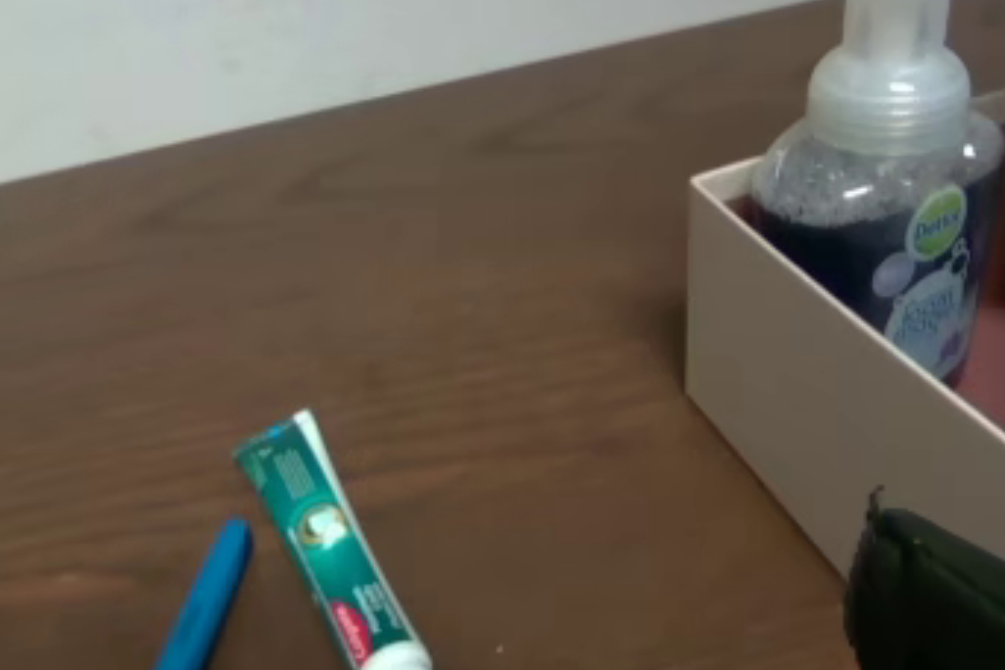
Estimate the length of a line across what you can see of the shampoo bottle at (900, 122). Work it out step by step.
Real size: about 5.9 cm
Edge pixels: (809, 98), (1002, 149)
Apparent size = sqrt((1002 - 809)^2 + (149 - 98)^2) = 200 px
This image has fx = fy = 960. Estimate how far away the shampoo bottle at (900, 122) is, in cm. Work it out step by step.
Depth = focal length * real size / apparent size = 960 * 5.9 / 200 = 28.3 cm
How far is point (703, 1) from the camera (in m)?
0.645
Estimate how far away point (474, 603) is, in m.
0.290
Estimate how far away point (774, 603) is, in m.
0.273
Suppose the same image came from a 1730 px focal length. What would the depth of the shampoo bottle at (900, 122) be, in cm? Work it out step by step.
Depth = focal length * real size / apparent size = 1730 * 5.9 / 200 = 51.0 cm
